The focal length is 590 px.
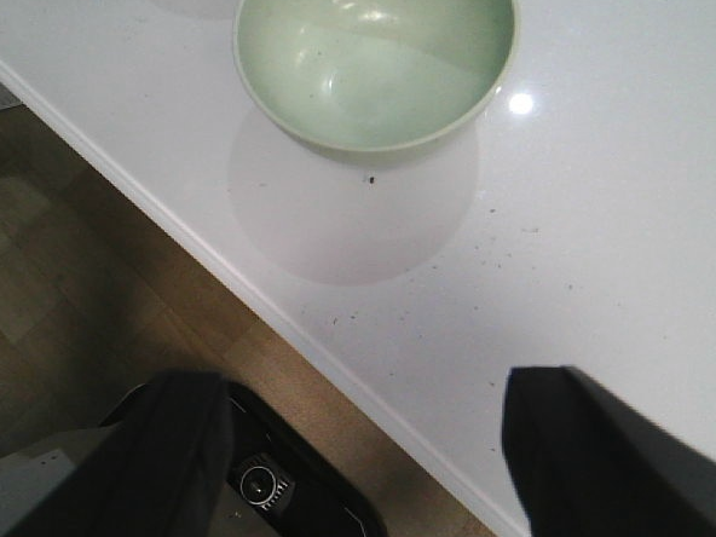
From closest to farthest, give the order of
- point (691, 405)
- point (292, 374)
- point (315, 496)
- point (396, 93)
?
point (691, 405) → point (396, 93) → point (315, 496) → point (292, 374)

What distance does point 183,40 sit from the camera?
0.359 metres

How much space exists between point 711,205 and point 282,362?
0.834 m

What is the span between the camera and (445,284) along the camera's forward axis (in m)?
0.304

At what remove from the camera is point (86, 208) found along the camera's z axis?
117.5 centimetres

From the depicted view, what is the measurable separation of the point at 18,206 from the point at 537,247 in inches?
46.23

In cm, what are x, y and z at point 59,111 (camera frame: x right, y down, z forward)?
(-17.6, -9.3, 35.1)

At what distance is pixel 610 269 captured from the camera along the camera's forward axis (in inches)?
11.84

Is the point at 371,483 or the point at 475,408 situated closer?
the point at 475,408

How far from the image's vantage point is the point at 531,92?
333mm

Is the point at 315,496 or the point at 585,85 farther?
the point at 315,496

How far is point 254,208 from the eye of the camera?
0.324 m

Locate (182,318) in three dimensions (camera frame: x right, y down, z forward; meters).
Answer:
(-0.322, 0.092, 1.093)

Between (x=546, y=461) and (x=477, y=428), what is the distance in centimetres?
19.6

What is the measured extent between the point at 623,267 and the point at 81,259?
1.072 m

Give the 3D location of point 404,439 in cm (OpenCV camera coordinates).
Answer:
(2.2, 8.1, 28.5)

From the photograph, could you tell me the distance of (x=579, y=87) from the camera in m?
0.332

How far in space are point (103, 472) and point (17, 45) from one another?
0.375m

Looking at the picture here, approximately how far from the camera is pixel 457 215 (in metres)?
0.315

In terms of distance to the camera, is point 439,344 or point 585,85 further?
point 585,85

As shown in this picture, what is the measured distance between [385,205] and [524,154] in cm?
8.0

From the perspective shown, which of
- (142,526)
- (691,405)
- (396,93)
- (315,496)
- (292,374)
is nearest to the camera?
(142,526)

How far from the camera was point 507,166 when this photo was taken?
32.1 cm
